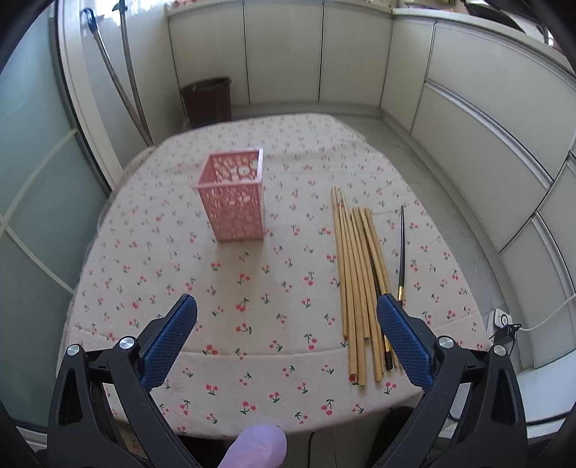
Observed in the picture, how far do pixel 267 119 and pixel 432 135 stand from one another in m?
0.73

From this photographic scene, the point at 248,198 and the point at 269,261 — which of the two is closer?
the point at 248,198

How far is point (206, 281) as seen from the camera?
262 mm

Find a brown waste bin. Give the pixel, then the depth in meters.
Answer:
(206,100), 0.808 meters

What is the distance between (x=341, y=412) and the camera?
167 mm

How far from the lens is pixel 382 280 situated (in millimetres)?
257

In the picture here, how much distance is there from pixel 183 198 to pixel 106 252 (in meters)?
0.17

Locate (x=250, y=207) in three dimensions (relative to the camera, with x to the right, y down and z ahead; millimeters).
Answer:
(-43, -31, 251)

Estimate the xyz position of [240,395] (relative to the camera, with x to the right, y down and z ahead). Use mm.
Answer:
(-49, 164, 180)

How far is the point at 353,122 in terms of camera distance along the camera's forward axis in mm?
1158

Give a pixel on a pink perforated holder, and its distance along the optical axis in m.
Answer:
[234,199], 0.241 m

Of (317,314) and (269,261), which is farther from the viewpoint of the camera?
(269,261)

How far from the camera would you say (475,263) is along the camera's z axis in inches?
22.13

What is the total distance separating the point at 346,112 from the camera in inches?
47.07

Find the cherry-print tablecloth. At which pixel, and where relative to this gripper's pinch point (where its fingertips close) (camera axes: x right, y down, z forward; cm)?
[252,288], offset (-4.2, 3.0, 12.7)

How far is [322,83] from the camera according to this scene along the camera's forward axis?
1.03 m

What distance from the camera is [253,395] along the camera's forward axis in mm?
180

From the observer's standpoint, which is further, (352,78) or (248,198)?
(352,78)

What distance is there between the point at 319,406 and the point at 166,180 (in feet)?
1.50

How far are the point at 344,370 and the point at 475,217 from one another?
78.2 centimetres
